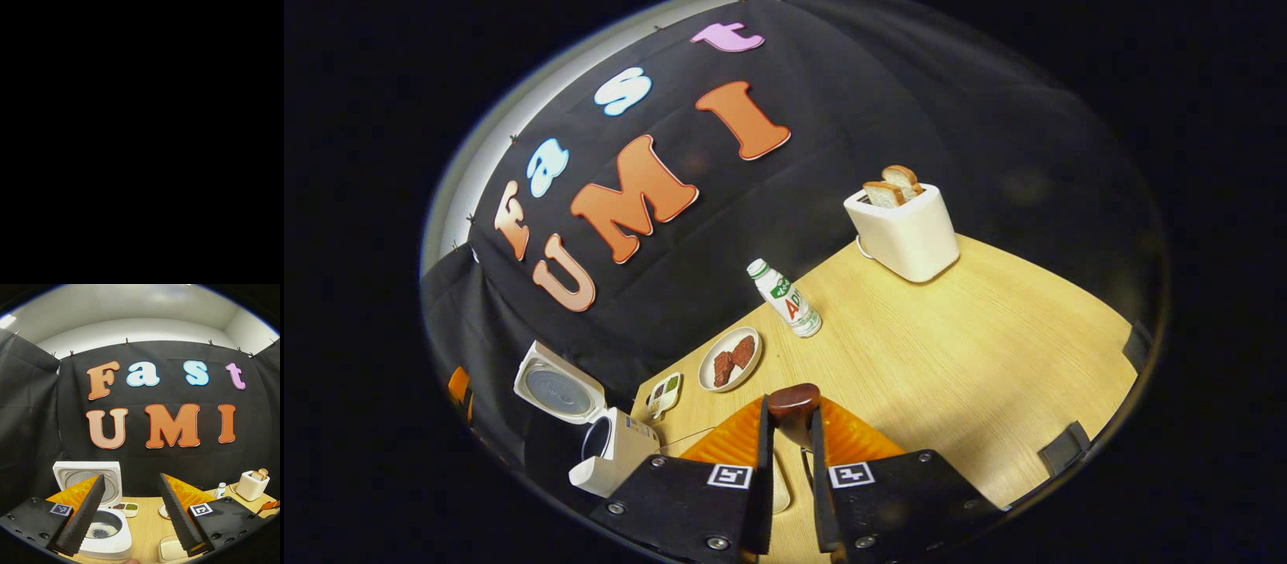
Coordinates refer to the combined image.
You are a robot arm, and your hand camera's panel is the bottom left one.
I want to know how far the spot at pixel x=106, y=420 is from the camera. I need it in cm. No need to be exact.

92cm.

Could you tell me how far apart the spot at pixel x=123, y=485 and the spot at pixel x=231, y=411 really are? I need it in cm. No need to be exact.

105cm.

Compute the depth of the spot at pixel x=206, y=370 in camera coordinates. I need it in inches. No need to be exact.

30in.

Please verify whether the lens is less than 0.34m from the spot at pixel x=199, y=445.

No.

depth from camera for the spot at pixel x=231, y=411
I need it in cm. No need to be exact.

73cm.

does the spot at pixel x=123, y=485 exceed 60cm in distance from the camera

Yes.

